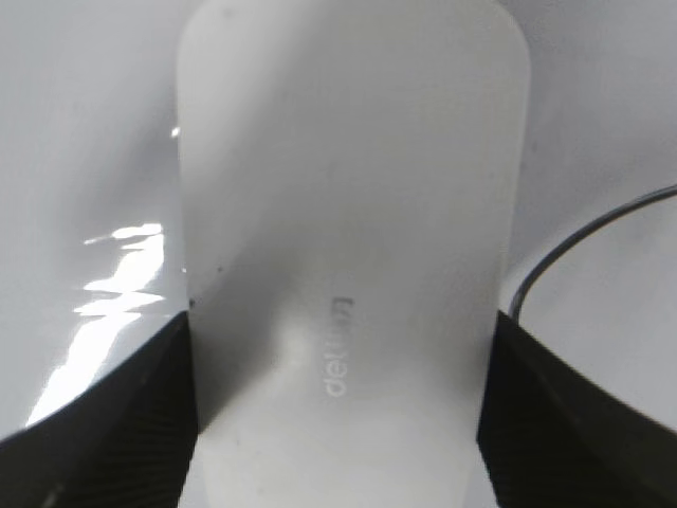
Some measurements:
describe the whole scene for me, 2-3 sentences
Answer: A pale block with rounded corners and faint lettering on it sits between two dark gripper fingers, over a light grey, shiny surface. A thin dark cable curves in from the right, and there's a bright reflection on the left.
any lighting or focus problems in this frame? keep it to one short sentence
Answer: The image is a bit soft, and there's blown-out glare on the shiny surface at the left.
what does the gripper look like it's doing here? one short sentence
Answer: It looks like it's gripping or about to grip a pale rounded block between its two dark fingers.
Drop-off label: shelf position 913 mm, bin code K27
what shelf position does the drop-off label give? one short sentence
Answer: The label gives a shelf position of 913 mm.
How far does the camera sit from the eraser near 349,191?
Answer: ~4 inches.
